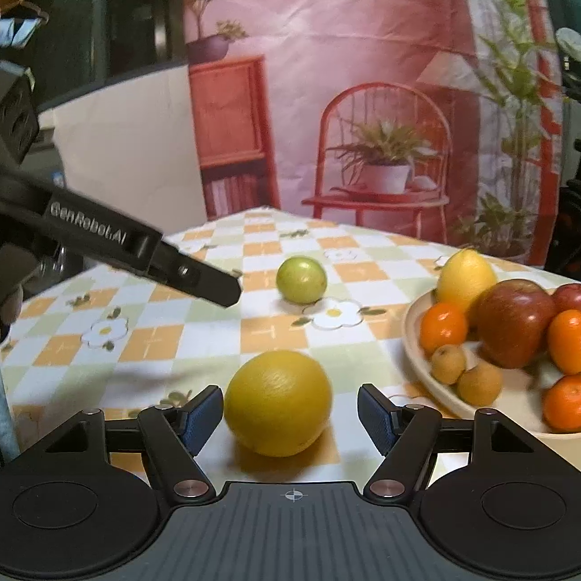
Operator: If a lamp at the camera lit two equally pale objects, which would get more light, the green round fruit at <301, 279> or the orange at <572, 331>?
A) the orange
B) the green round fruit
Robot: A
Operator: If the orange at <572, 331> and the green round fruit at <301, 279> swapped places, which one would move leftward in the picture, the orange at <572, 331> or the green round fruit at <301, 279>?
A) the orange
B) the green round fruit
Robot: A
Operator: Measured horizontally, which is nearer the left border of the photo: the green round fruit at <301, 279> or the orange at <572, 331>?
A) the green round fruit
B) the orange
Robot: A
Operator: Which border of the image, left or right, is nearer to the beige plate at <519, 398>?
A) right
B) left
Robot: A
